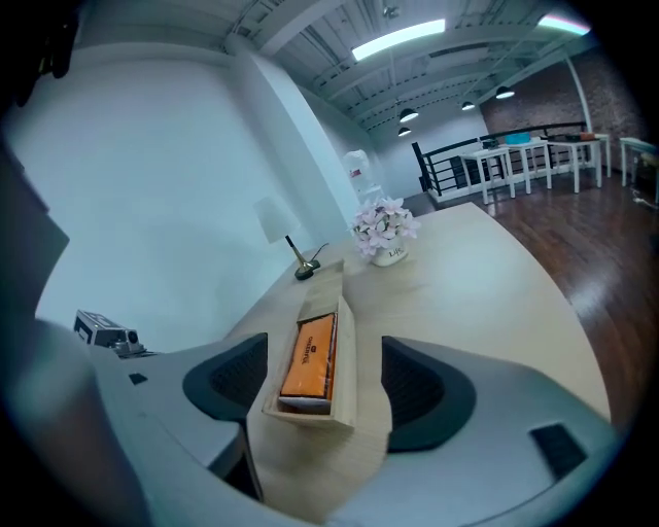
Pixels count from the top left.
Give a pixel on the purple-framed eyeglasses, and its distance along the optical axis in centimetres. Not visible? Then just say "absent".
absent
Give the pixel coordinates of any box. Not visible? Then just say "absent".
[345, 339]
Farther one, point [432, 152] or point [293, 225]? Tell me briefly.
Of point [432, 152] and point [293, 225], the one with the larger depth is point [432, 152].
